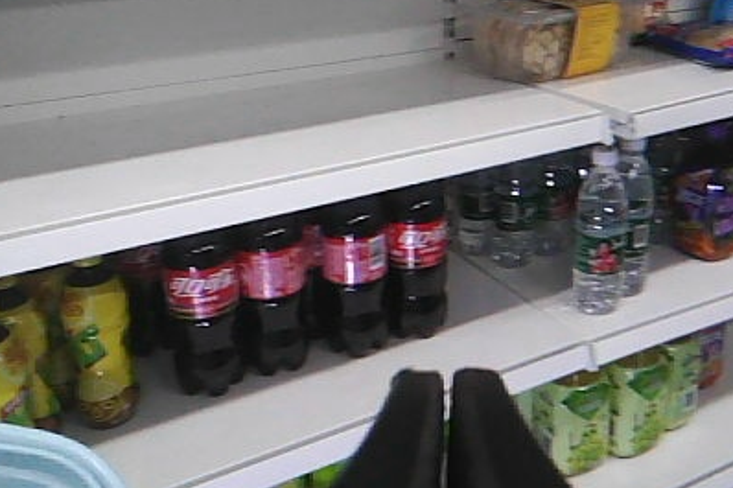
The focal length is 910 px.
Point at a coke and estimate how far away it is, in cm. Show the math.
Pixel: (201, 288)
Edge pixels: (170, 319), (234, 310)
Span in the image = √((234 − 170)² + (319 − 310)²) = 65 px
Actual span ≈ 6.7 cm
Depth = focal length × actual span ÷ span in the image = 910 × 6.7 ÷ 65 = 93.8 cm
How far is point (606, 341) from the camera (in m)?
1.15
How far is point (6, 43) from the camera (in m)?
1.00
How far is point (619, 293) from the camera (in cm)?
119.5
